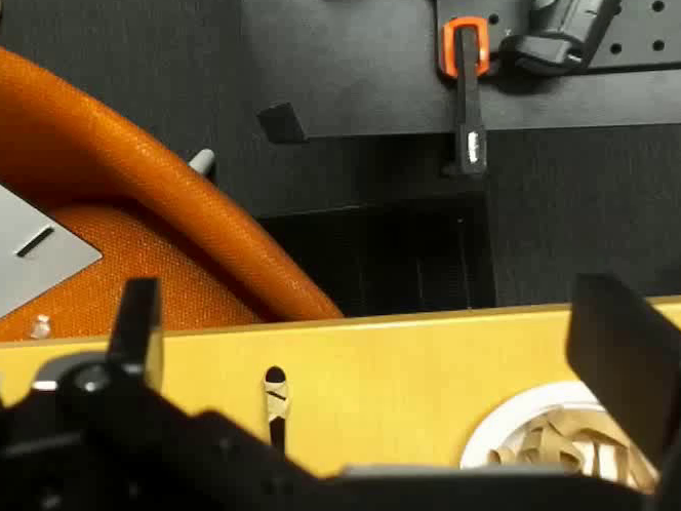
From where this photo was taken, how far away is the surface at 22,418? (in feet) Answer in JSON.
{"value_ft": 0.4}
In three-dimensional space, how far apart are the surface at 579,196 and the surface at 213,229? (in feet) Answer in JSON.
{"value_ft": 2.8}
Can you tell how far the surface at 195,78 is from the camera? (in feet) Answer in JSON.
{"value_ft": 4.7}
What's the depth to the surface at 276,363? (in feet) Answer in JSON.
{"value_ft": 2.0}
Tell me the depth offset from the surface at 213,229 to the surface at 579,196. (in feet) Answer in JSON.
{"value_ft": 2.1}
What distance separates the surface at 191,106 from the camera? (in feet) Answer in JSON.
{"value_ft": 4.7}
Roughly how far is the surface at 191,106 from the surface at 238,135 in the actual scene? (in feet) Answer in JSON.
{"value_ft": 0.4}
